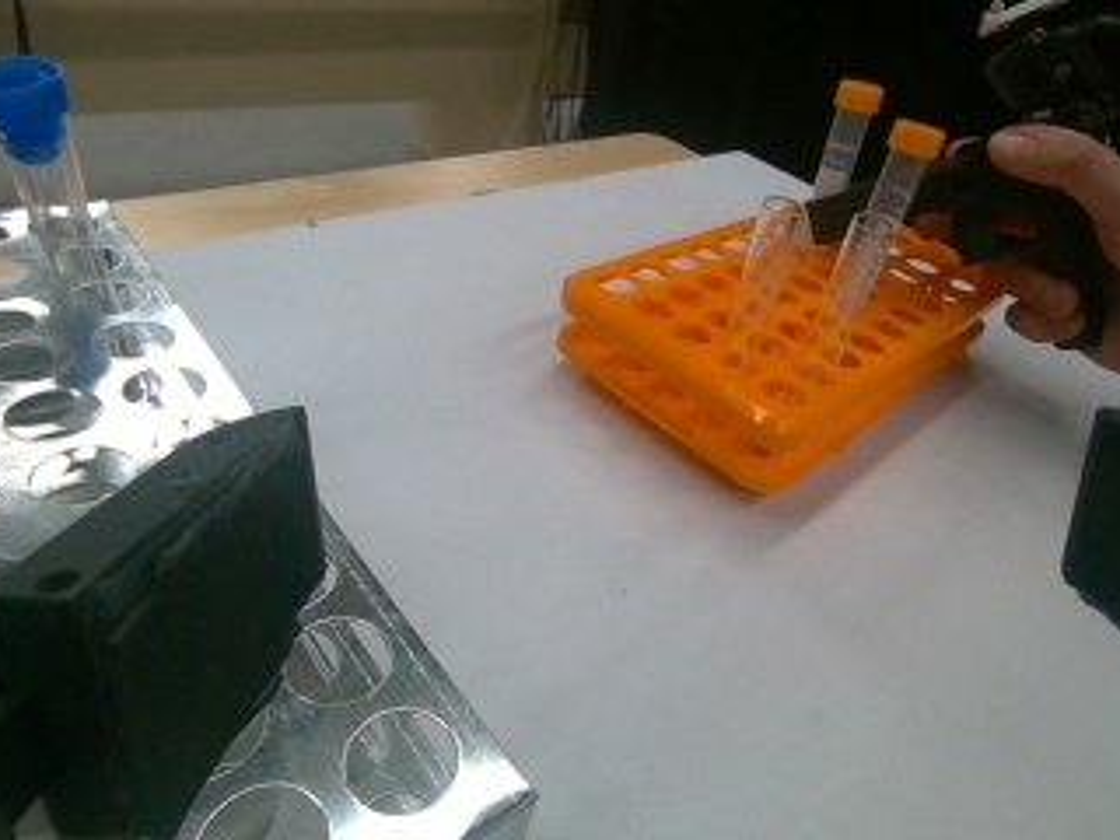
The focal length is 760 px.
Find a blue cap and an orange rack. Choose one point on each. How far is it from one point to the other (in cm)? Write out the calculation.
Blue cap: at (15, 85), depth ≈ 18.8 cm
Orange rack: at (764, 414), depth ≈ 27.8 cm
Offset across the image ≈ 22.1 cm
Depth offset = 27.8 - 18.8 = 9.0 cm
Total distance = √(offset across the image² + depth offset²) = √(22.1² + 9.0²) = 23.9 cm
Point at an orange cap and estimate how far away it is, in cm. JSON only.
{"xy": [915, 138], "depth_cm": 31.1}
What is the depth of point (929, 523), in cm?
32.3
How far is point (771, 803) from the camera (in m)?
0.213
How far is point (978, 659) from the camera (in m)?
0.268
